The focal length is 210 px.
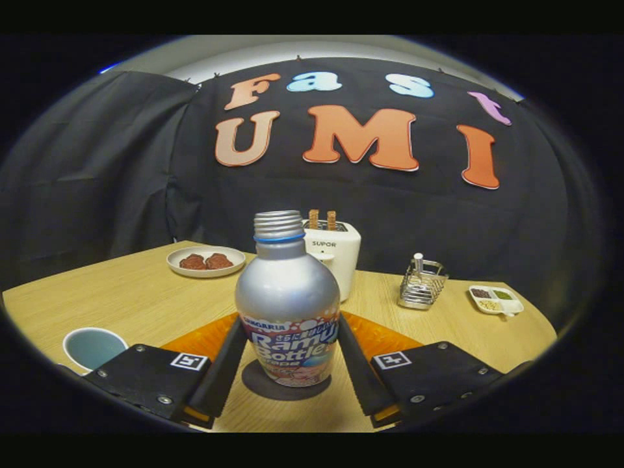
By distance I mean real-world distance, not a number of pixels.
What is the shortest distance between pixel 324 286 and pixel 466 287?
1.838 feet

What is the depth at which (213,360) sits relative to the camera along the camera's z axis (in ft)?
0.25

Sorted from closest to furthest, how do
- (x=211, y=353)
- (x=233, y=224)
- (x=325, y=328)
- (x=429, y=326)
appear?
(x=211, y=353)
(x=325, y=328)
(x=429, y=326)
(x=233, y=224)

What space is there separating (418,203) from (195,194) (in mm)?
791

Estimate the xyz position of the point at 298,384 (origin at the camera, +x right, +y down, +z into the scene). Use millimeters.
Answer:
(-6, 136, 128)

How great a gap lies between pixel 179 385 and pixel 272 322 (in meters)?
0.06

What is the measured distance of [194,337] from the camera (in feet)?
0.30

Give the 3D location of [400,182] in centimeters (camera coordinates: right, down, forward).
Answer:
(26.1, -17.2, 57.3)

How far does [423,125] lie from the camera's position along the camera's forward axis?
50.3 cm

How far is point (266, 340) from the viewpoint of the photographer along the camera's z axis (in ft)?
0.35

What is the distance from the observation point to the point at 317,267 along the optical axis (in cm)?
11.7

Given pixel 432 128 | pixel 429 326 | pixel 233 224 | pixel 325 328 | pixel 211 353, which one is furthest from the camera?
pixel 233 224

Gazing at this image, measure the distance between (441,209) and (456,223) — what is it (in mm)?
76

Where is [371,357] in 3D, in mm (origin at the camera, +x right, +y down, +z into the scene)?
(29, 63, 78)

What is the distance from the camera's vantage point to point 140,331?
191 mm

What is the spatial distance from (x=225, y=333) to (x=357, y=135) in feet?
2.10

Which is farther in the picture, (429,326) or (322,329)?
(429,326)

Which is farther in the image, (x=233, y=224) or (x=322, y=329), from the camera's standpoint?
(x=233, y=224)

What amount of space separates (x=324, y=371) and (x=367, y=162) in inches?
23.53

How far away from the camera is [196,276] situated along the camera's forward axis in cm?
39.7

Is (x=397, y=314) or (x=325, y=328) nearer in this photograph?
(x=325, y=328)

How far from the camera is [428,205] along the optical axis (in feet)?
1.86

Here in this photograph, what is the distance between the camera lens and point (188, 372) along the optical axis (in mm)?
55
